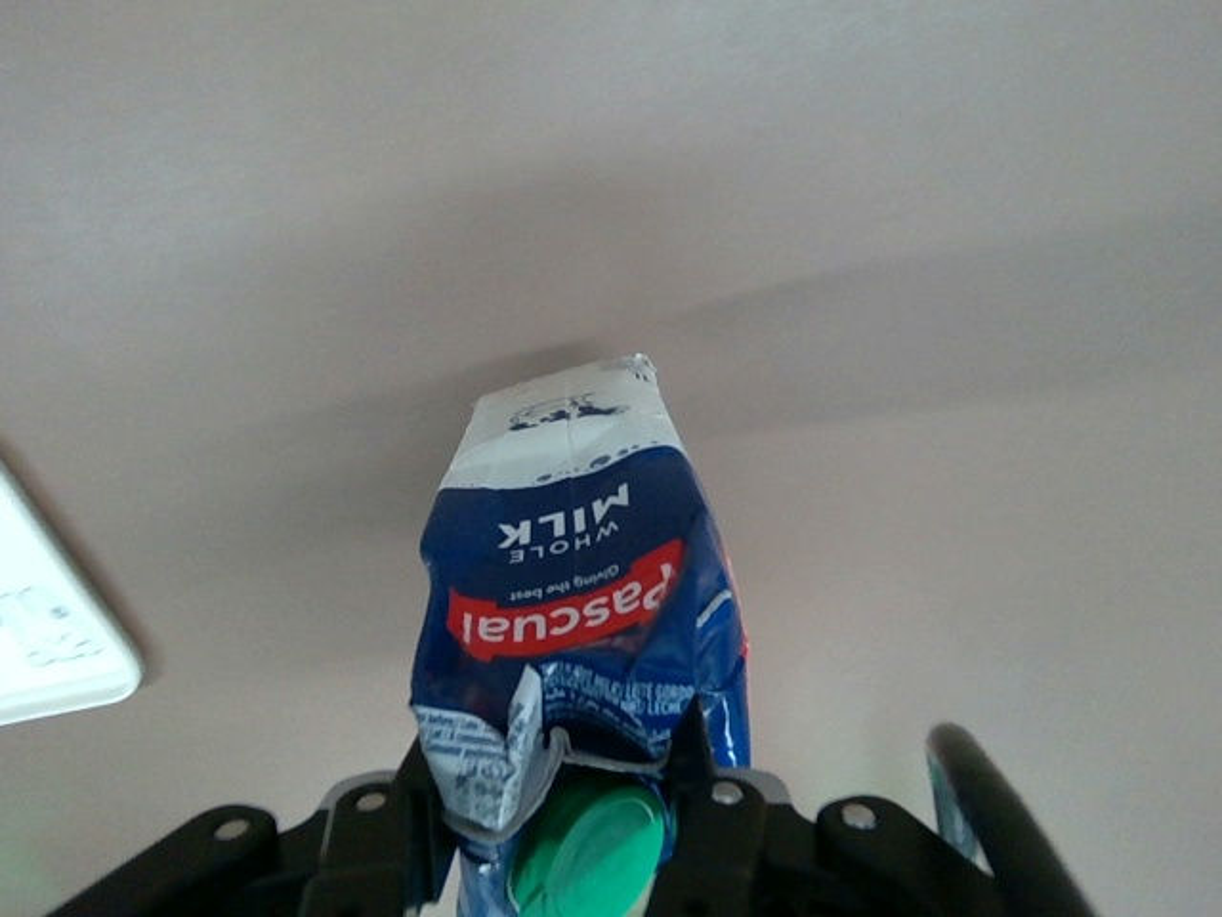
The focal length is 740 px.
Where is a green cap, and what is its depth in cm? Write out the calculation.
Position in the image: (583, 862)
Edges: (520, 845), (661, 845)
Size in pixels = 661 - 520 = 141 px
Real size: about 2.3 cm
Depth = focal length * real size / size in pixels = 740 * 2.3 / 141 = 12.1 cm
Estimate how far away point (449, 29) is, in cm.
33.3
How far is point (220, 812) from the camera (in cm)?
11.0
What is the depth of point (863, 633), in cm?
47.3
